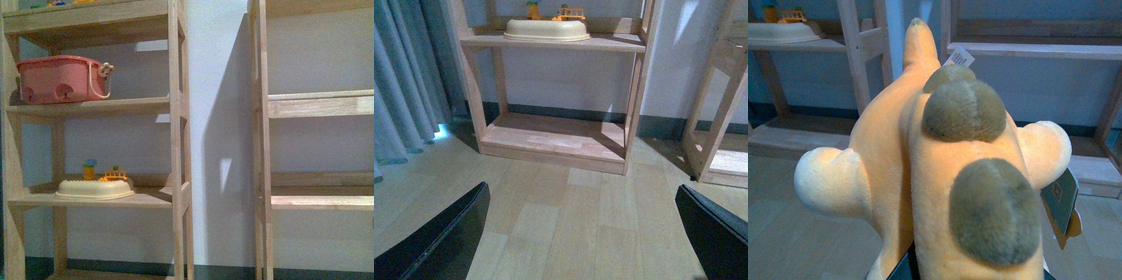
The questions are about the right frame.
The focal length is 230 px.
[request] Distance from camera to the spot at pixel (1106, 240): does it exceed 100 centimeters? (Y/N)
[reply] N.
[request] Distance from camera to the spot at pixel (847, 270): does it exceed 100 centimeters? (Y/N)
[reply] N.
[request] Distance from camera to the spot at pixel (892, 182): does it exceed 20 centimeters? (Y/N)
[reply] N.
